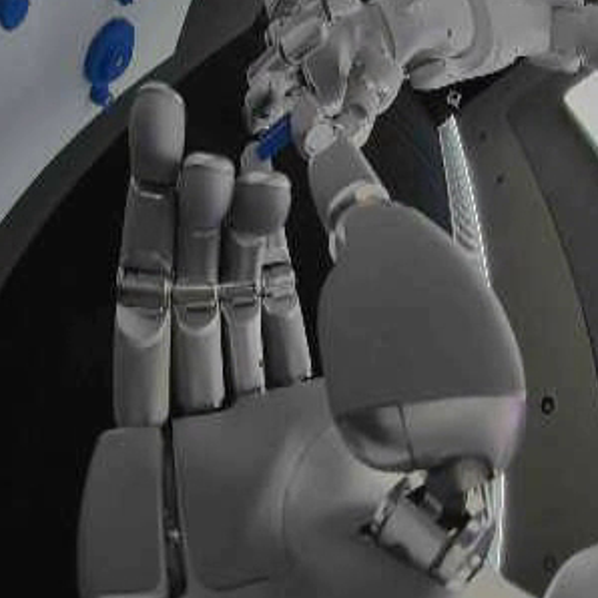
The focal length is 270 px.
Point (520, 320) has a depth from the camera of 1.38 meters.
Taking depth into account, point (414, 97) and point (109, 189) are 2.80 meters apart.
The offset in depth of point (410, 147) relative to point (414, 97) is -0.44 meters.
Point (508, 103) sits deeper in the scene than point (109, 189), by 1.16 meters.
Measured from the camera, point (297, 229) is 0.96 meters away.
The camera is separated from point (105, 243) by 0.54 meters.
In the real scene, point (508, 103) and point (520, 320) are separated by 1.68 meters, point to point.
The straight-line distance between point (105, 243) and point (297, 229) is 0.63 meters.
